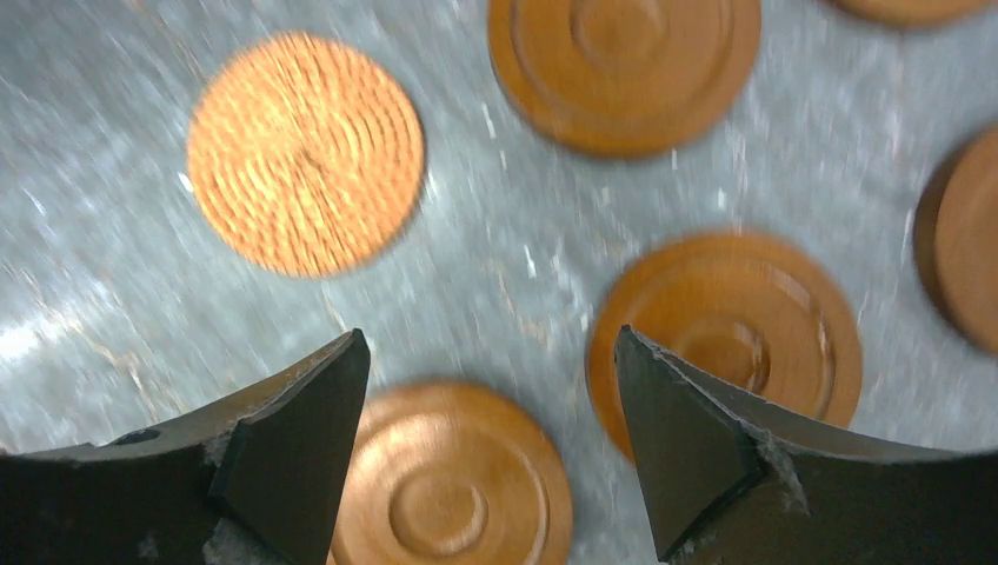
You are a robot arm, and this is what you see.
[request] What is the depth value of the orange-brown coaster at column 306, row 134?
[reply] It's about 20.9 centimeters away.
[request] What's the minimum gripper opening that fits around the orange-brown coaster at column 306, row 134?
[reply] About 9.9 centimeters across.
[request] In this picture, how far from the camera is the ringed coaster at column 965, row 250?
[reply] 20.1 centimeters or so.
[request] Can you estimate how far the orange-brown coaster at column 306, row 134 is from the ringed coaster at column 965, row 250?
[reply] It's about 27.0 centimeters.
